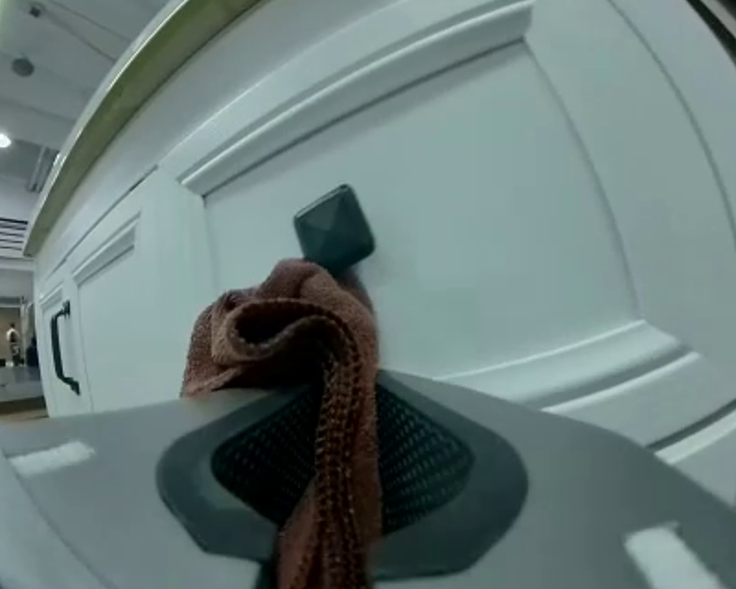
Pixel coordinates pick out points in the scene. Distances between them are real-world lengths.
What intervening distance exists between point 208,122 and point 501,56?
17.5 cm

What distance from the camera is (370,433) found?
10.8cm

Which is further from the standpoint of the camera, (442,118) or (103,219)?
(103,219)

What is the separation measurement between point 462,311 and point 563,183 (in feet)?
0.206

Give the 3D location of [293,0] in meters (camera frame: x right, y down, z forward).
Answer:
(-0.049, -0.191, 0.116)

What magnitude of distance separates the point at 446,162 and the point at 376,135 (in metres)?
0.035

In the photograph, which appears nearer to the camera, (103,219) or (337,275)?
(337,275)

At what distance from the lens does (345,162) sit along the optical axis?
11.8 cm

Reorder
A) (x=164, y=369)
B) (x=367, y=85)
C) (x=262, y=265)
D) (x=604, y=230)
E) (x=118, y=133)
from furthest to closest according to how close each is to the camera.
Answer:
(x=118, y=133) → (x=164, y=369) → (x=262, y=265) → (x=367, y=85) → (x=604, y=230)

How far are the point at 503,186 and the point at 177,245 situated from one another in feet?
0.626

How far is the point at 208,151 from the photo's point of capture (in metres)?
0.141

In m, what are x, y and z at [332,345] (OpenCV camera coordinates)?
(-0.013, 0.019, 0.103)

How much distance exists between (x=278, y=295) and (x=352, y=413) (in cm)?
5.3

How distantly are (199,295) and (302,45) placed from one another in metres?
0.163

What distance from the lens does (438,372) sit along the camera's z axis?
11.2cm

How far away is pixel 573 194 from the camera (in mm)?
85

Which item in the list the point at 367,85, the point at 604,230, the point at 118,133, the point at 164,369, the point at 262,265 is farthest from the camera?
the point at 118,133

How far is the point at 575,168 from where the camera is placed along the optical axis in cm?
8.3

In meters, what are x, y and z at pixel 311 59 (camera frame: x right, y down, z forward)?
(-0.029, -0.121, 0.110)

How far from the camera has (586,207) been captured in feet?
0.275

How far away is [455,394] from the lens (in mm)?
92

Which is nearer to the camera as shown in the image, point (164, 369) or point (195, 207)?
point (195, 207)

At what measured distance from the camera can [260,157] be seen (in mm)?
133
